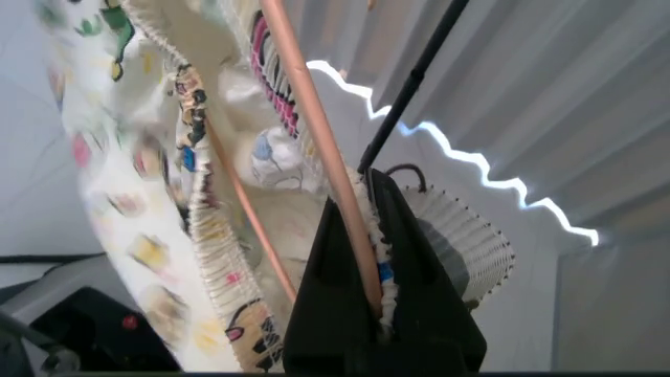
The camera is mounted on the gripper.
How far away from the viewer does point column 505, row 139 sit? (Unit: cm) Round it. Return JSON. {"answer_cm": 131}
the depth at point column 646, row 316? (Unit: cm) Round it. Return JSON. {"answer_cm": 103}
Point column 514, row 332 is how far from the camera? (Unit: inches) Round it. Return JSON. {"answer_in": 48}
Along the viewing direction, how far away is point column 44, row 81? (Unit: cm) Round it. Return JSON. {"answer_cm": 121}
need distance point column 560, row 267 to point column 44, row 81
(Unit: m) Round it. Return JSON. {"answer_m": 2.11}
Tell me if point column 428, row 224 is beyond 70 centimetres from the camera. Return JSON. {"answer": true}
